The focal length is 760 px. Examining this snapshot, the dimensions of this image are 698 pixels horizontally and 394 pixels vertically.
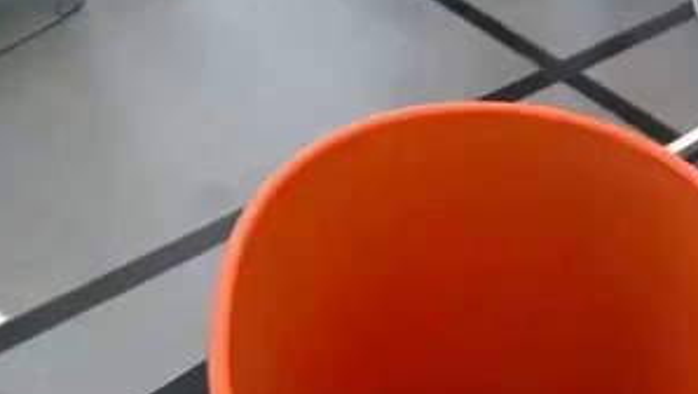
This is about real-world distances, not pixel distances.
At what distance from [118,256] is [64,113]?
0.583 meters

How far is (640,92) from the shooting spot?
1917mm

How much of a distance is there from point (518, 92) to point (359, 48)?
48.1 centimetres

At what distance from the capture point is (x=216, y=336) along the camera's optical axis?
0.088 meters

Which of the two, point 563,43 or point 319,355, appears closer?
point 319,355

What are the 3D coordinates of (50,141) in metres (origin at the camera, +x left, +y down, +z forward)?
(0.718, -0.129, 1.946)

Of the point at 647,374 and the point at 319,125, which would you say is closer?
the point at 647,374

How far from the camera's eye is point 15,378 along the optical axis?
1.408m

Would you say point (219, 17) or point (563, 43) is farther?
point (219, 17)

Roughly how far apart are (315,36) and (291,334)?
7.060 ft

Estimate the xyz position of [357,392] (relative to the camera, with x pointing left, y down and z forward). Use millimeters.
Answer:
(-2, 37, 140)

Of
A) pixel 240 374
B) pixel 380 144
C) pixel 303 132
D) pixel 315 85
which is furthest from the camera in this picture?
pixel 315 85

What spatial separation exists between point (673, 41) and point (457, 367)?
218.0 cm

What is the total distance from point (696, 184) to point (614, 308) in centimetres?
2.9

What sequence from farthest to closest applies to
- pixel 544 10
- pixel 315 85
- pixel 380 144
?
pixel 544 10
pixel 315 85
pixel 380 144

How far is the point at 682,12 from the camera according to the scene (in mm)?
2172

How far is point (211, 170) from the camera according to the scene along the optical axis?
1803 mm

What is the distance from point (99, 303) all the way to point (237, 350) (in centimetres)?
151.5

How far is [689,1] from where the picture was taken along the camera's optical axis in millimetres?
2200

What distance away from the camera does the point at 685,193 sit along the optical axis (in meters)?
0.107

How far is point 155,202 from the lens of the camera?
1.733 m

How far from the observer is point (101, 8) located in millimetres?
2436

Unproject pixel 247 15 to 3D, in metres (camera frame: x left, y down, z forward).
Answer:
(0.292, -0.532, 2.334)
